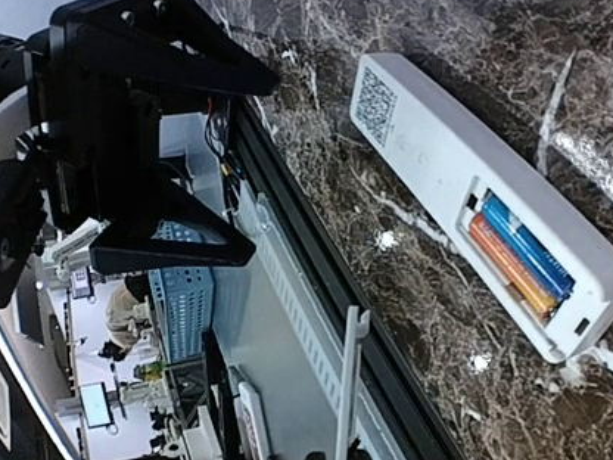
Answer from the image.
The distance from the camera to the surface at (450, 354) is 22.3 cm.
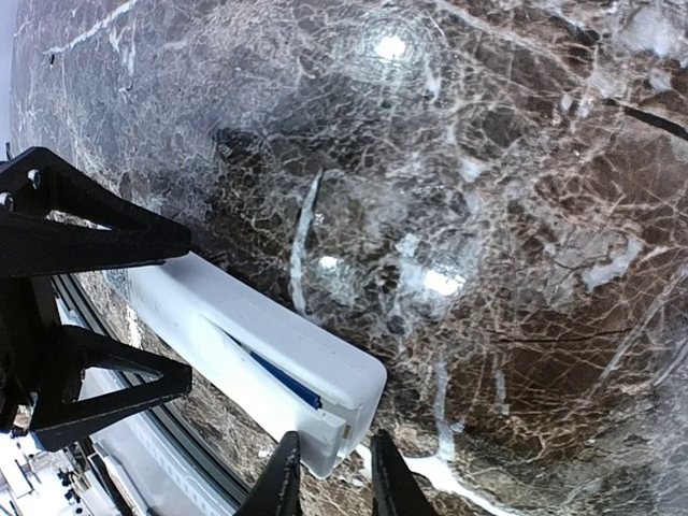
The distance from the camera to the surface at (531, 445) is 8.3 cm.
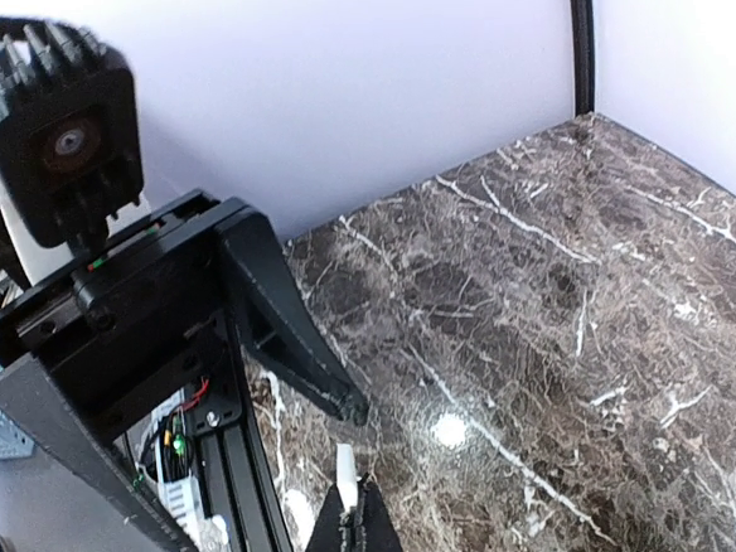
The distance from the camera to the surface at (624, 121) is 66.5 cm.
